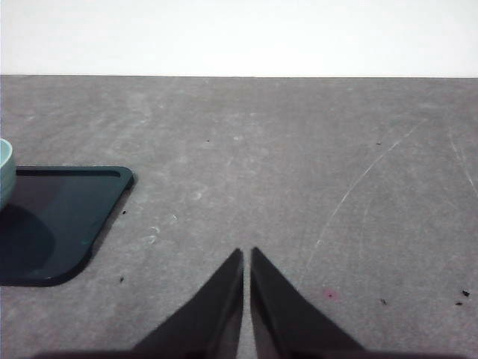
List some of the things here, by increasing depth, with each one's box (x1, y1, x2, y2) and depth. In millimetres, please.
light green bowl: [0, 138, 16, 211]; 298 mm
black tray: [0, 166, 134, 286]; 311 mm

